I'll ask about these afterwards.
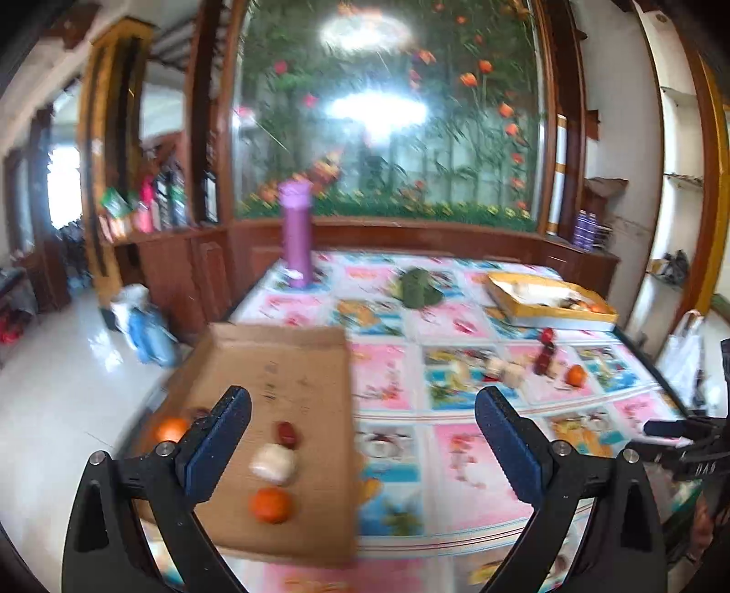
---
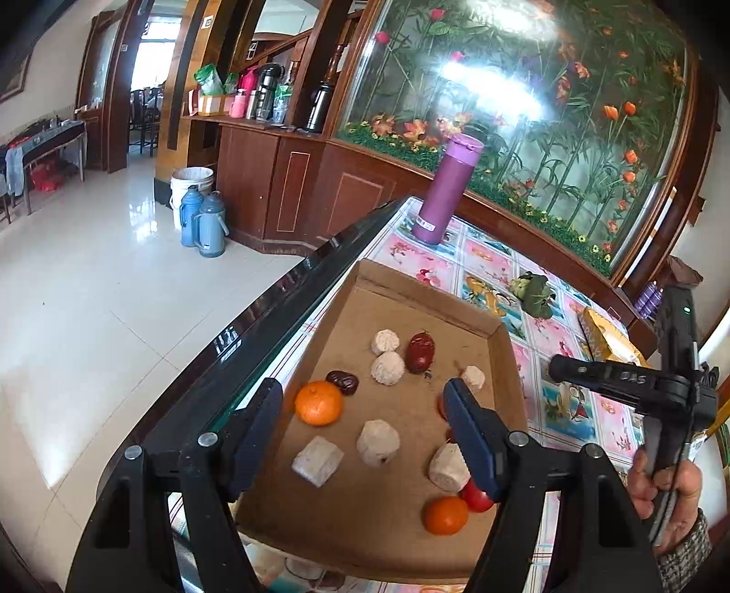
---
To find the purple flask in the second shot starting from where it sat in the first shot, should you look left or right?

right

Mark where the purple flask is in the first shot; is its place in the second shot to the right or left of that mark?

right

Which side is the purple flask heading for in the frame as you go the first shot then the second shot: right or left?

right

